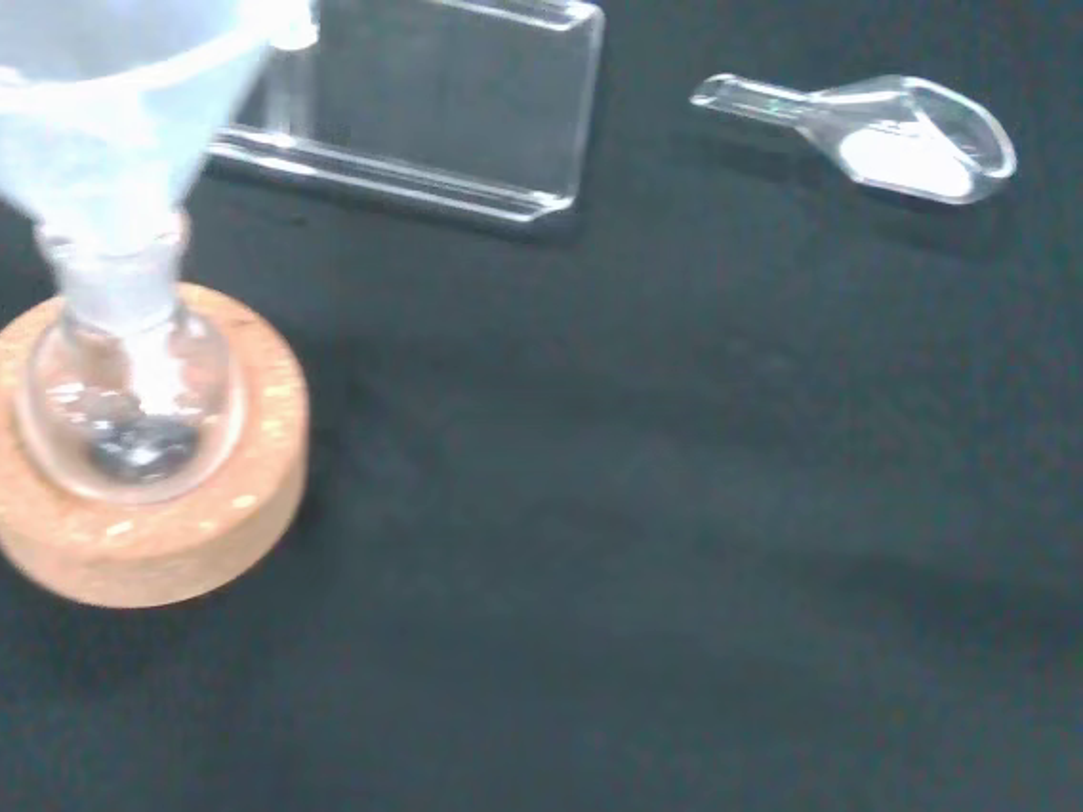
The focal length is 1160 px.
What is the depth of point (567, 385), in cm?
33.9
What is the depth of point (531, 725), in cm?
28.5
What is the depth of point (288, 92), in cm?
38.4
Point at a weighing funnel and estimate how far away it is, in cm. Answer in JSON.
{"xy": [872, 136], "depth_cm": 39.8}
